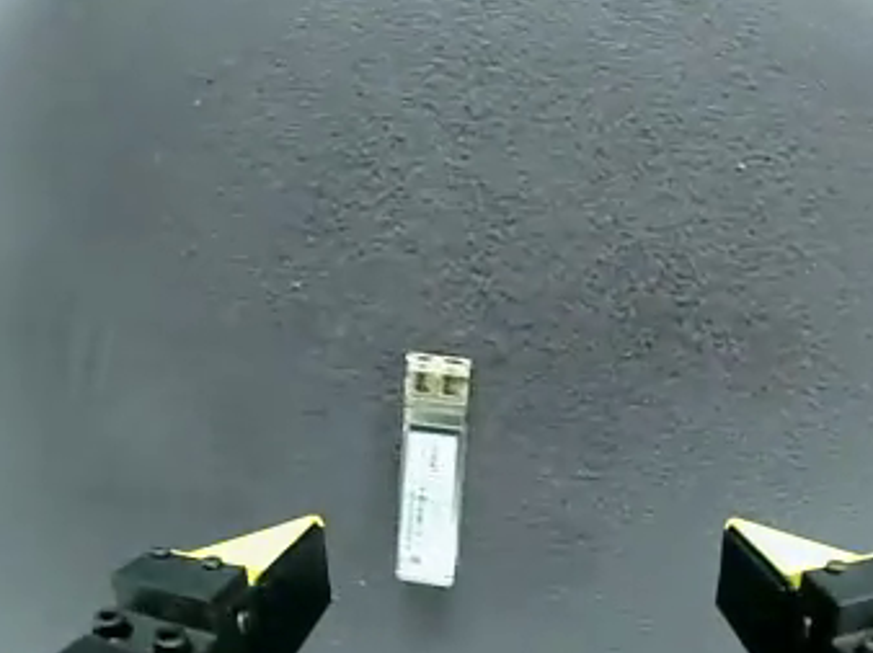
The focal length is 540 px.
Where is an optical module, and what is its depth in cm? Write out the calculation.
Location: (432, 504)
Edges: (400, 467), (462, 472)
Apparent size = √((462 - 400)² + (472 - 467)²) = 62 px
Actual size ≈ 1.4 cm
Distance = focal length · actual size / apparent size = 540 · 1.4 / 62 = 12.2 cm
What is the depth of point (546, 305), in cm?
12.7
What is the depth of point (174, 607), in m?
0.060
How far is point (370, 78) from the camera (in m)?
0.129
